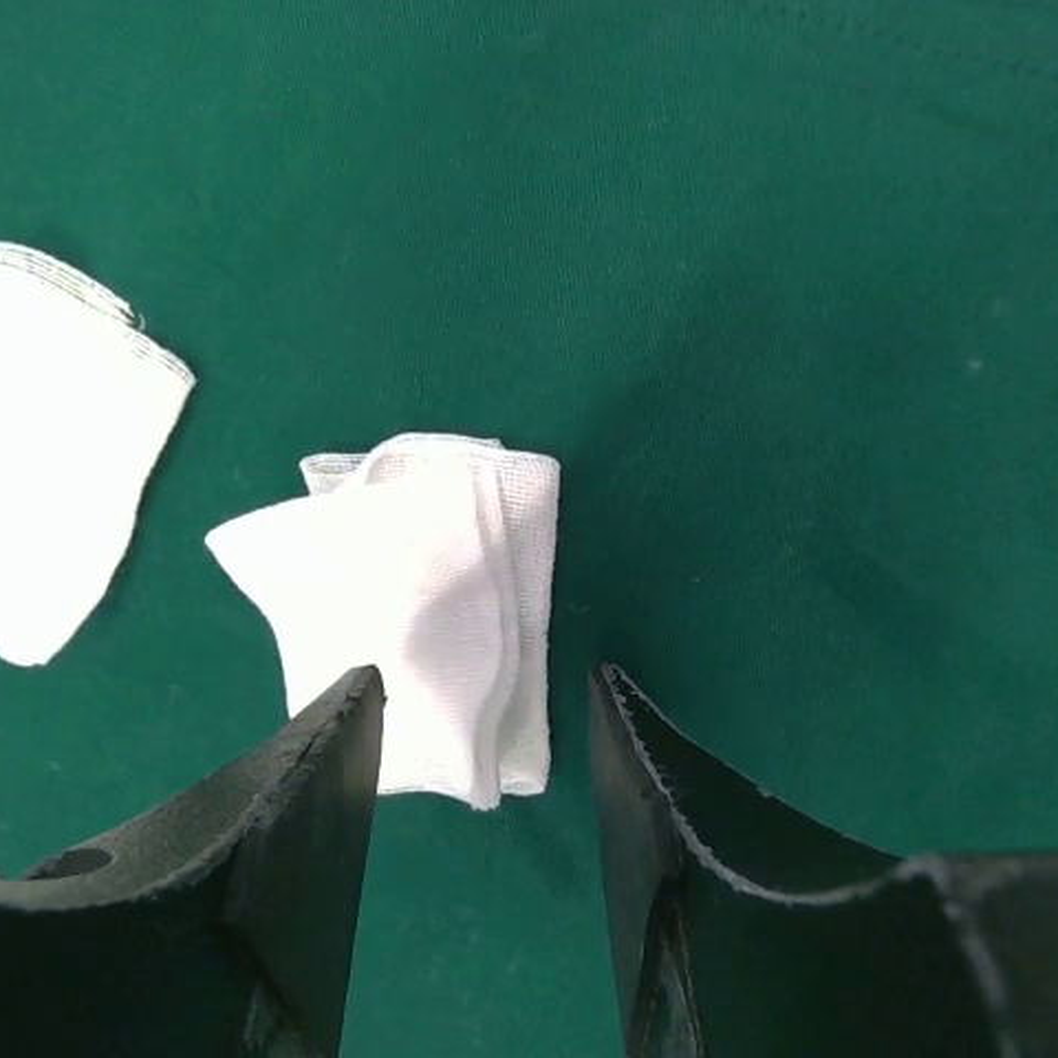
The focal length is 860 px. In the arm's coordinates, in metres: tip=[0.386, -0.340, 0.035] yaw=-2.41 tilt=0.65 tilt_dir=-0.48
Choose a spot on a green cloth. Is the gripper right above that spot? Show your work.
Green cloth: pixel (845, 285)
Going straight down, the gripper lands at: (497, 665)
Offset right in the image ≈ 0.055 m
Offset up in the image ≈ 0.065 m
Image right, in the arm's axes = (cos(yaw), sin(yaw)) = (cos(-2.41), sin(-2.41)) = (-0.744, -0.668)
Image up, in the arm's axes = (-sin(yaw), cos(yaw)) = (0.668, -0.744)
Move = offset right · image right + offset up · image up = 0.055 · (-0.744, -0.668) + 0.065 · (0.668, -0.744) = (0.003, -0.085) m
New position = tip + move = (0.386, -0.340) + (0.003, -0.085) = (0.389, -0.425) m
Length of the move = √(0.003² + (-0.085)²) = 0.085 m
Lined up (within 0.02 m)? 0.085 ≥ 0.02, so no
